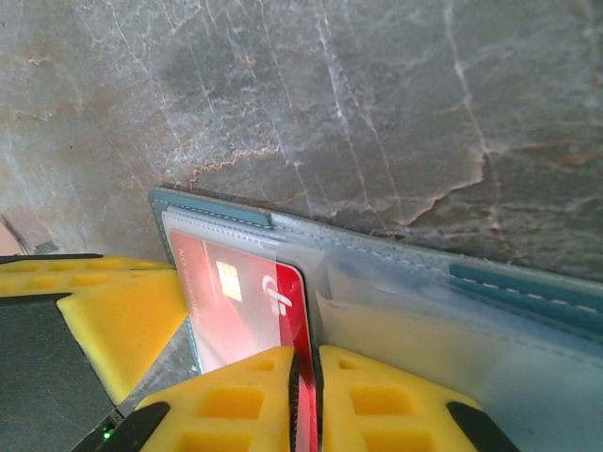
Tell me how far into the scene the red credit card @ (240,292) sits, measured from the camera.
106 mm.
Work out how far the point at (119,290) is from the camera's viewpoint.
107 mm.
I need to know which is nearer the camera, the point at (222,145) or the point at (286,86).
The point at (286,86).
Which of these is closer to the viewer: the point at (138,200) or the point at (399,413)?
The point at (399,413).
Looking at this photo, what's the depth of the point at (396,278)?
74 mm.
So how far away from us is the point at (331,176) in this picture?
74 mm.
